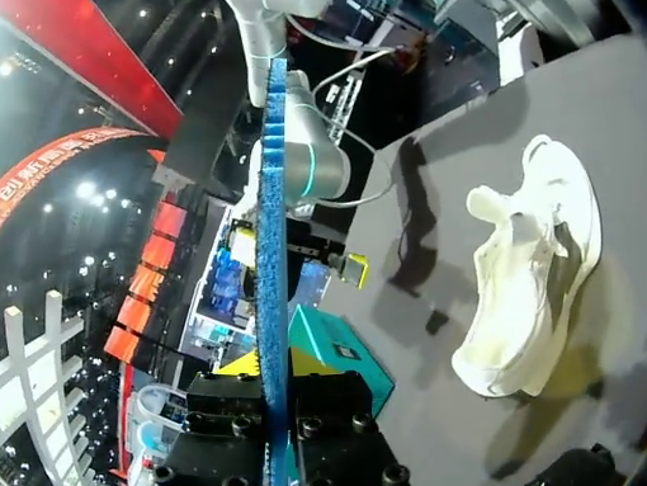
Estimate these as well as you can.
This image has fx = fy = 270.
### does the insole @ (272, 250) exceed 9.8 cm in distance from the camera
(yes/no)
No.

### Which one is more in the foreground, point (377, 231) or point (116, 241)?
That would be point (377, 231).

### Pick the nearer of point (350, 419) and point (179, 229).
The closer one is point (350, 419).

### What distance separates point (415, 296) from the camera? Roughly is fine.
Looks like 49 cm.

